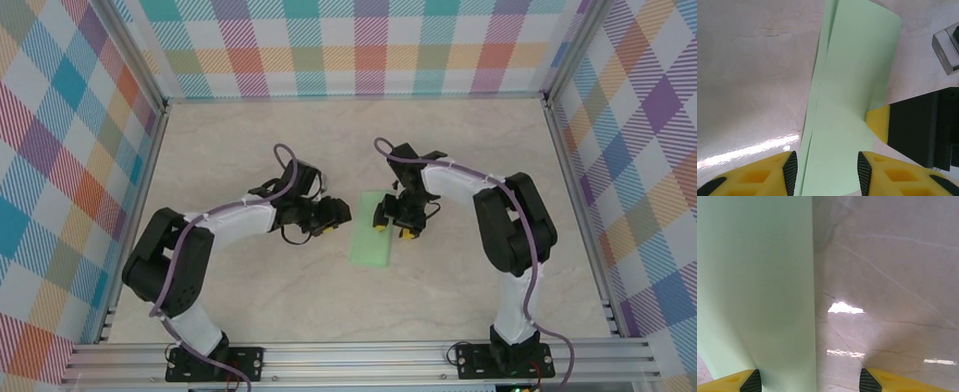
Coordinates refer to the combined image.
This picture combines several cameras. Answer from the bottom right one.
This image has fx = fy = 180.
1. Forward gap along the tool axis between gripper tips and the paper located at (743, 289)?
~0.7 cm.
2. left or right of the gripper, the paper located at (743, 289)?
Left.
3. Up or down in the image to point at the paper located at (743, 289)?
Up.
